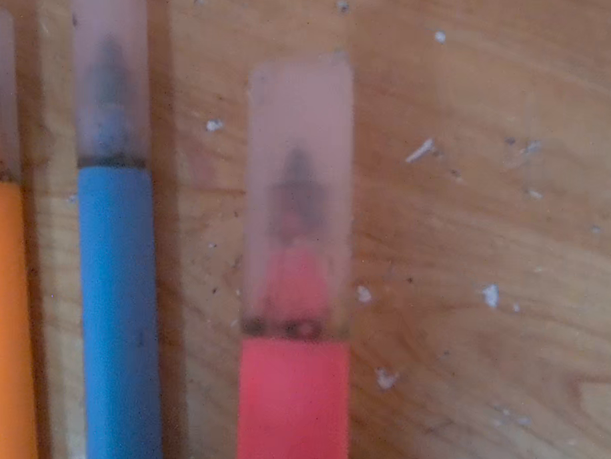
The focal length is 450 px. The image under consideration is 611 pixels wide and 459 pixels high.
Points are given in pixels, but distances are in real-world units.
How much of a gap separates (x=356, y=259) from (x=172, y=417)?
5.3 cm

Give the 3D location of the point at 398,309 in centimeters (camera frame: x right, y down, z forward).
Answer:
(2.0, 1.6, 10.0)

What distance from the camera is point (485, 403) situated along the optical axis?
99mm

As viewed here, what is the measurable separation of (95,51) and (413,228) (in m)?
0.075

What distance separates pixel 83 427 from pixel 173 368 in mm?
25

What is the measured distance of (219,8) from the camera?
0.100 metres

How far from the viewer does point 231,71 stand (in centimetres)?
10.0

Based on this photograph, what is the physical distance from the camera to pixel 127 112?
89mm

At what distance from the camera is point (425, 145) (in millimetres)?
100

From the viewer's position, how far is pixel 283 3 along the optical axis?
10.0 centimetres

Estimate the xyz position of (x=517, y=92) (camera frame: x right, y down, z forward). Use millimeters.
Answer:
(45, -27, 100)

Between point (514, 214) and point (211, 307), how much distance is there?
0.224 feet

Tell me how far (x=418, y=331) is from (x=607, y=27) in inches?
2.82

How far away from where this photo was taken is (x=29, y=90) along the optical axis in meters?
0.100

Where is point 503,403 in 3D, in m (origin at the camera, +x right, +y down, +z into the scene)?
(0.042, 0.035, 0.099)

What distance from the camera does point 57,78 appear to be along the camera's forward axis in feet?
0.328

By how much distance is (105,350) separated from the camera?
0.286 ft
